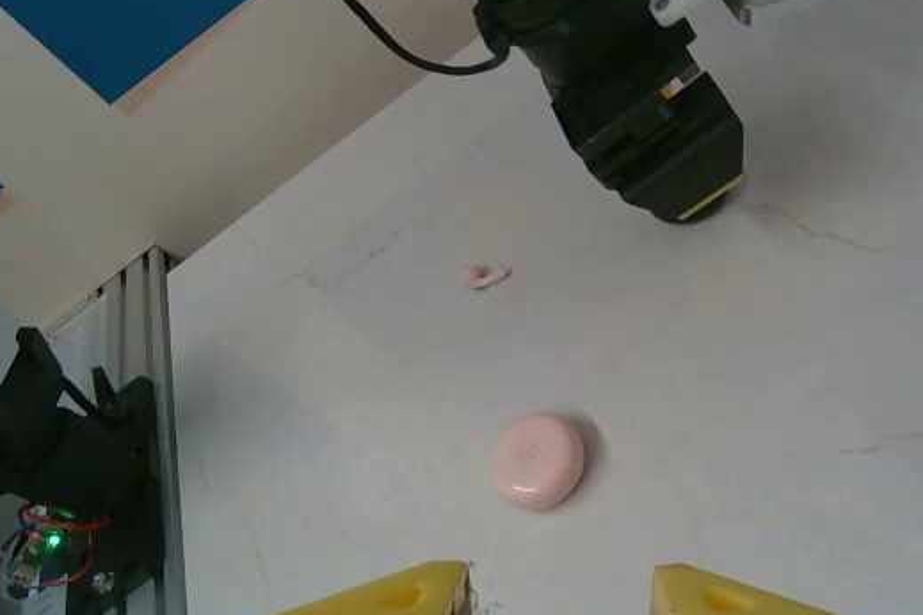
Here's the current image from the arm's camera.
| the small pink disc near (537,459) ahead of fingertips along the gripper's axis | 8.1 inches |
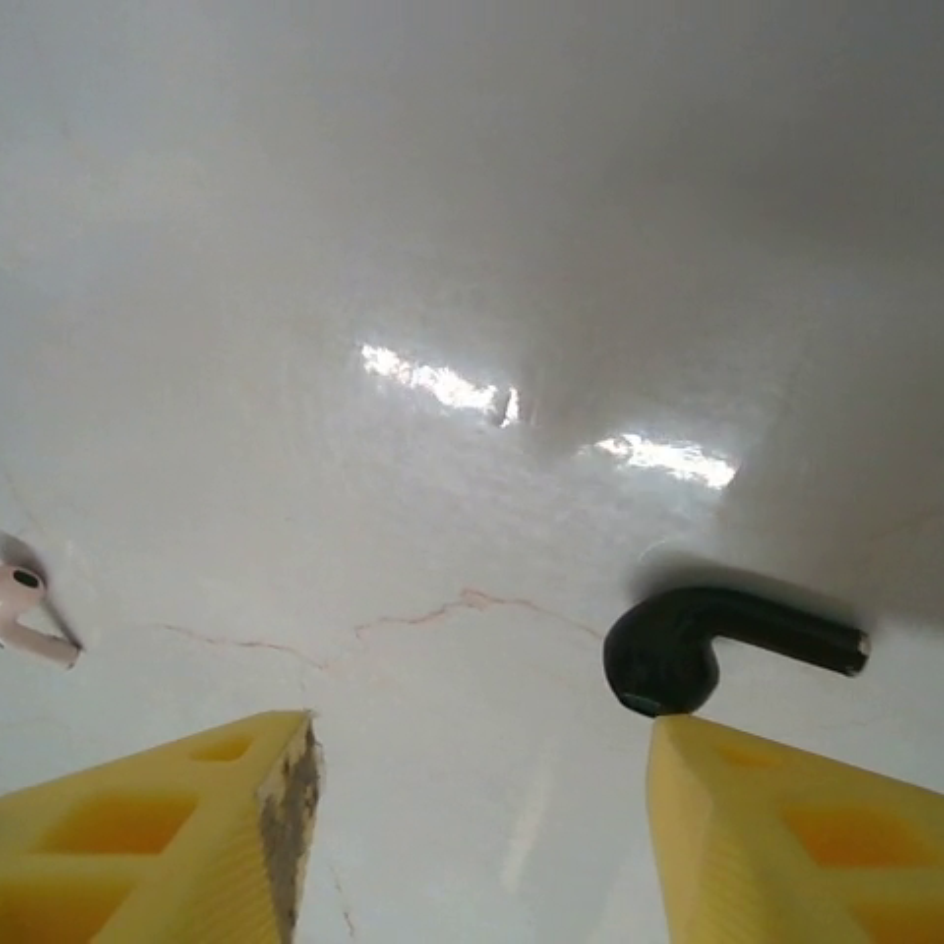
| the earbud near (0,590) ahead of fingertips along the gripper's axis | 2.9 inches |
